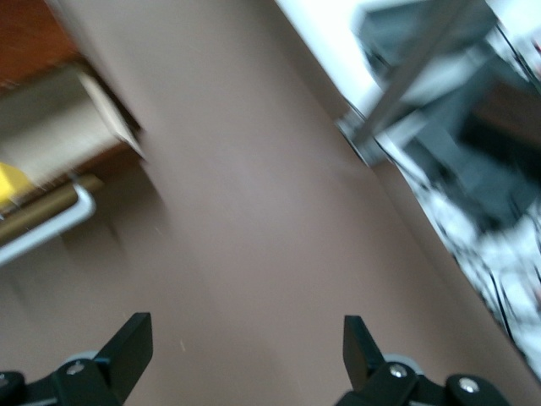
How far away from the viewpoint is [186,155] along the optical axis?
57.2 cm

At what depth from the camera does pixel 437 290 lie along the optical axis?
0.538 meters

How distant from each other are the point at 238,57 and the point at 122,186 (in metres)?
0.320

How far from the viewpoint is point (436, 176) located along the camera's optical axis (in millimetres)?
492

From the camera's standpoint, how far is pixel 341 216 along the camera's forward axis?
1.832ft

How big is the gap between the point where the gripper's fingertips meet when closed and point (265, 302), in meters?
0.372

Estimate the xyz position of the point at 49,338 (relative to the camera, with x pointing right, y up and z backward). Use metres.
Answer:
(-0.344, -0.207, -0.500)

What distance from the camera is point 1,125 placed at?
45.7cm

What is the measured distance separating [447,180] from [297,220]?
240 mm

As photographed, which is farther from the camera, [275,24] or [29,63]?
[275,24]

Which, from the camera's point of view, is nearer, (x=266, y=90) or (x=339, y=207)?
(x=339, y=207)

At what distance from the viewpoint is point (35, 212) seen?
40.9cm

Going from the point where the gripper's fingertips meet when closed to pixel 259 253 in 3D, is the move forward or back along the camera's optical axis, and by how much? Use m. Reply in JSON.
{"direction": "forward", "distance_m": 0.376}

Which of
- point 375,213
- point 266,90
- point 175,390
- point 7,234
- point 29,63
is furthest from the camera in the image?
point 266,90

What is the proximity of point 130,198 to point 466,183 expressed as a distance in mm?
542

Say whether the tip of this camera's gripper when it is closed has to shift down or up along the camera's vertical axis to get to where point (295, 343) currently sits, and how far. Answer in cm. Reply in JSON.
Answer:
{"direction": "down", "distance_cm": 15.9}

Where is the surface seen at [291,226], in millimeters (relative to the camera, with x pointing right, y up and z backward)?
(31, -37, -551)

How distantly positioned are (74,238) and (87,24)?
0.412 metres

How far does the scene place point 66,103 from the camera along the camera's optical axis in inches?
18.23

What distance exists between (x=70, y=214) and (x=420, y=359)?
0.553 meters

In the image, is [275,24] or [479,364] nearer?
[479,364]

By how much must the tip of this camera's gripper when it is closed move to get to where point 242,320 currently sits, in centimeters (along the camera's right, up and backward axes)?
(-3.7, -12.4, -35.2)

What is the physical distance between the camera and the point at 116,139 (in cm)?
39.5

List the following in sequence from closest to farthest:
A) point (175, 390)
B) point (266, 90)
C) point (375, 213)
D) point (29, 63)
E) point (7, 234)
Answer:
point (29, 63)
point (7, 234)
point (175, 390)
point (375, 213)
point (266, 90)

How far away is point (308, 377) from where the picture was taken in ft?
1.644

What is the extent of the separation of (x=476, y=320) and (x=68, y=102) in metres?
0.713

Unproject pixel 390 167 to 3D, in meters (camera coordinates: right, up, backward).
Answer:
(0.210, 0.065, -0.580)
